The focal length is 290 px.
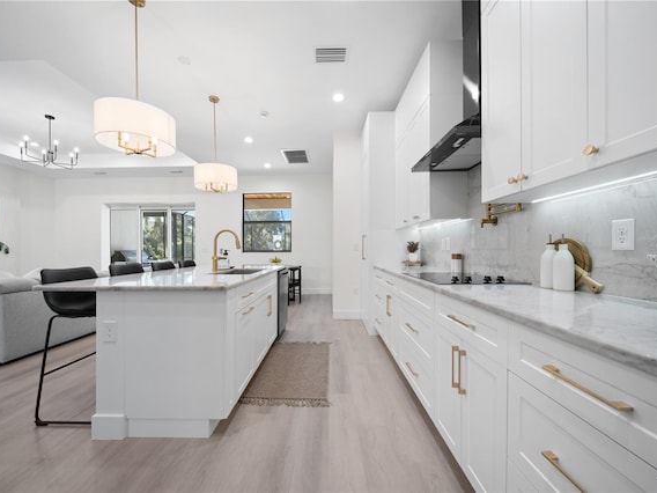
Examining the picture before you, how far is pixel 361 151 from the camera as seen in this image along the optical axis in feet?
15.2

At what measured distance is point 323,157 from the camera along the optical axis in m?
6.10

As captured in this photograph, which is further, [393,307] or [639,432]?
[393,307]

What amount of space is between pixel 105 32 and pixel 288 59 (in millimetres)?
1613

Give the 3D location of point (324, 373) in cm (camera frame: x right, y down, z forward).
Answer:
(-4, 112, 254)

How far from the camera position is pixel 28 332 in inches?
109

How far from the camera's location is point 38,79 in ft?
11.4

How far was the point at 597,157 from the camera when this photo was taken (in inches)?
38.4

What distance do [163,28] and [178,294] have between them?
236cm

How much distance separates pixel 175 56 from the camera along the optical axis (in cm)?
280

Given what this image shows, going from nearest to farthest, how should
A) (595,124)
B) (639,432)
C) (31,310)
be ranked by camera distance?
1. (639,432)
2. (595,124)
3. (31,310)

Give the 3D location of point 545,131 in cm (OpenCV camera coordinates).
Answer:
(89, -47, 120)

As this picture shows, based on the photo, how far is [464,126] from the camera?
1.69m

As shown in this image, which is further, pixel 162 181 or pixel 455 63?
pixel 162 181

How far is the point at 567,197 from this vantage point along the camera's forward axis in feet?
4.82

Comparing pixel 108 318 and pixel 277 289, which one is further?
pixel 277 289

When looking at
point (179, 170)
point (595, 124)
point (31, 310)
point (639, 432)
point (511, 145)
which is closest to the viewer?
point (639, 432)

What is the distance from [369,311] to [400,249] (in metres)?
0.91

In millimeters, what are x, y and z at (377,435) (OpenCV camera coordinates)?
(286, 1109, 1694)

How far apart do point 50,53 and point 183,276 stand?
2655 millimetres

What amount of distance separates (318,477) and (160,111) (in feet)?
8.76

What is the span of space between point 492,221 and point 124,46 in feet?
11.8

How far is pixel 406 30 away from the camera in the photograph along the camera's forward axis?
2.53 metres
